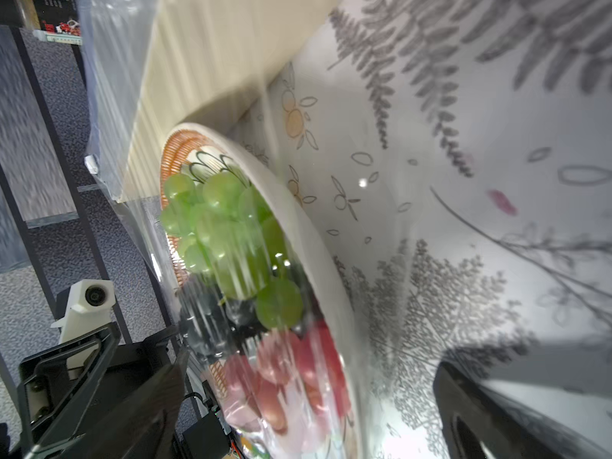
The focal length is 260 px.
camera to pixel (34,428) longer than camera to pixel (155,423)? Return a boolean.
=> True
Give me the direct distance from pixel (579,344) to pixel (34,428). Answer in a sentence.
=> Taking depth into account, pixel (579,344) and pixel (34,428) are 29.2 centimeters apart.
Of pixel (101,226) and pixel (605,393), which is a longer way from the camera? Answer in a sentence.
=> Seen from the camera, of pixel (101,226) and pixel (605,393) the further one is pixel (101,226).
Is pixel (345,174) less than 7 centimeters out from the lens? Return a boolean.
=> False
